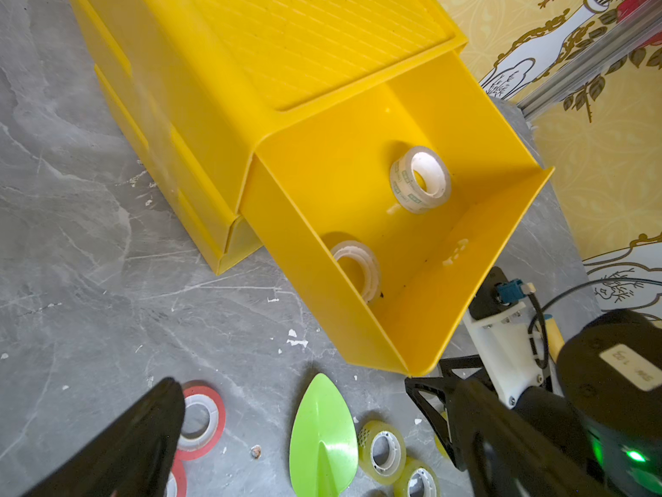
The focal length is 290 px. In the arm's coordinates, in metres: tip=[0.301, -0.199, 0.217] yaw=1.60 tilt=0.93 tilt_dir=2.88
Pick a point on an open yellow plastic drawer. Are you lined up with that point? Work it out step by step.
Open yellow plastic drawer: pixel (488, 259)
Where the gripper would land if lowered vertically: (234, 373)
Gap right in the picture ≈ 0.098 m
Gap up in the picture ≈ 0.056 m
Picture right, in the arm's axes = (cos(yaw), sin(yaw)) = (cos(1.60), sin(1.60)) = (-0.029, 1.000)
Picture up, in the arm's axes = (-sin(yaw), cos(yaw)) = (-1.000, -0.029)
Move = gap right × picture right + gap up × picture up = 0.098 × (-0.029, 1.000) + 0.056 × (-1.000, -0.029) = (-0.059, 0.096) m
Target = tip + move = (0.301, -0.199) + (-0.059, 0.096) = (0.242, -0.103) m
Length of the move = √((-0.059)² + 0.096²) = 0.113 m
Lined up (within 0.02 m)? 0.113 ≥ 0.02, so no
